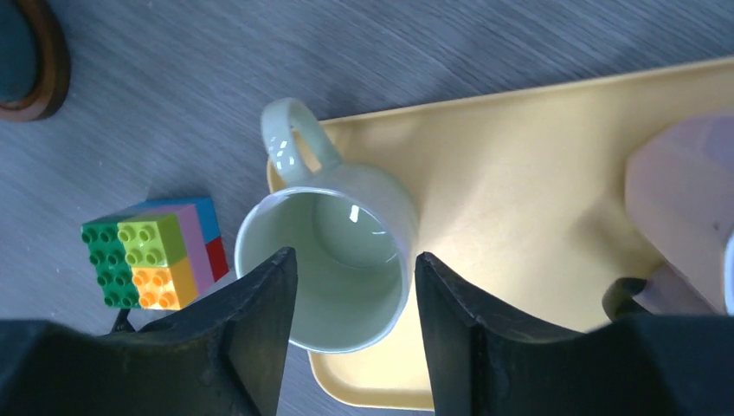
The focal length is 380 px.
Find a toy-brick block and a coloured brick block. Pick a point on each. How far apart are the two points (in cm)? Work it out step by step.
Toy-brick block: pixel (149, 234), depth ≈ 23.3 cm
Coloured brick block: pixel (164, 283), depth ≈ 24.4 cm
Gap in the image plane ≈ 3.3 cm
Depth gap = 24.4 − 23.3 = 1.1 cm
Distance = √(gap in the image plane² + depth gap²) = √(3.3² + 1.1²) = 3.5 cm
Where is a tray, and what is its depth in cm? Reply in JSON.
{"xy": [505, 160], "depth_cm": 22.6}
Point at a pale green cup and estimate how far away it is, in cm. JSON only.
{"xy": [340, 216], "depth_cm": 25.5}
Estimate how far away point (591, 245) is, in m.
0.228
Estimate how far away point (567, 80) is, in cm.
20.7
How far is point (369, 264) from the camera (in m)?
0.262
